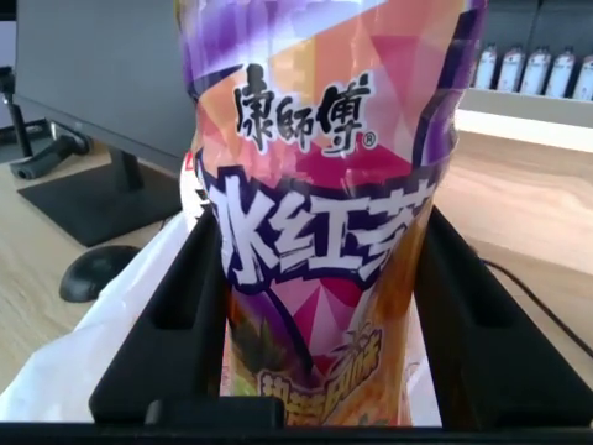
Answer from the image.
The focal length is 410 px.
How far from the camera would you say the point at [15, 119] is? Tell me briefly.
Relative to the camera, the point at [15, 119] sits at a depth of 0.974 meters.
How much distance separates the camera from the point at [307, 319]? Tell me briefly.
From the lens, the point at [307, 319] is about 0.092 meters away.
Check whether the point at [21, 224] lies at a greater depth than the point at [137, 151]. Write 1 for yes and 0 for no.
1
